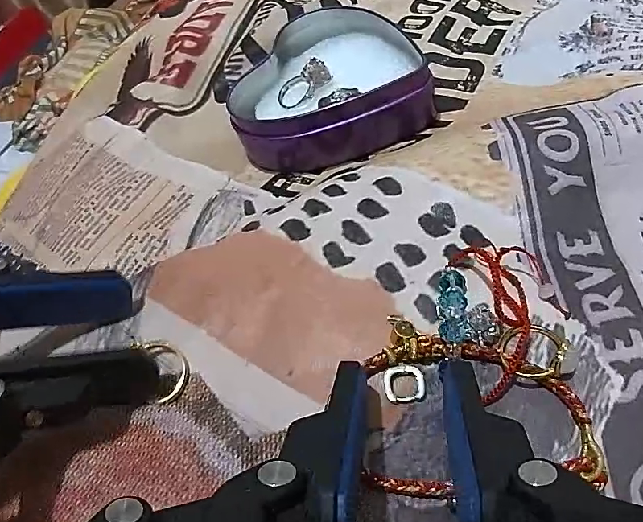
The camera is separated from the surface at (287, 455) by 8.6 cm.
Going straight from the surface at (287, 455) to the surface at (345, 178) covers 11.7 cm.
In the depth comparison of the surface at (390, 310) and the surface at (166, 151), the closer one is the surface at (390, 310).
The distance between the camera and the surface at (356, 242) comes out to 16.1 cm.
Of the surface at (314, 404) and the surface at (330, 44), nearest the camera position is the surface at (314, 404).
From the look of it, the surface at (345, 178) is 18.2 cm from the camera.
